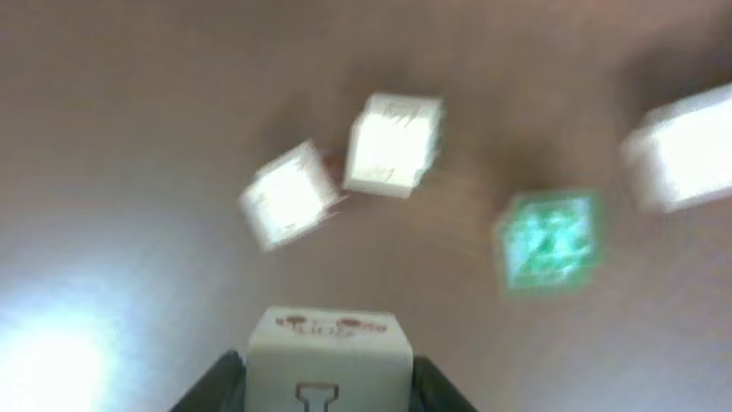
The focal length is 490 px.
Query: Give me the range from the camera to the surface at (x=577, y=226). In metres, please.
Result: 0.197 metres
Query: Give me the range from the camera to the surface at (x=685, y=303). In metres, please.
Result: 0.221 metres
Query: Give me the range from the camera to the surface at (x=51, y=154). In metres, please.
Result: 0.285 metres
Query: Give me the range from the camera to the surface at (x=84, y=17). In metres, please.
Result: 0.276 metres
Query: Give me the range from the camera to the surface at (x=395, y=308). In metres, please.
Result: 0.246 metres
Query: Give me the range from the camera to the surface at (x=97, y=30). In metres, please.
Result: 0.274 metres
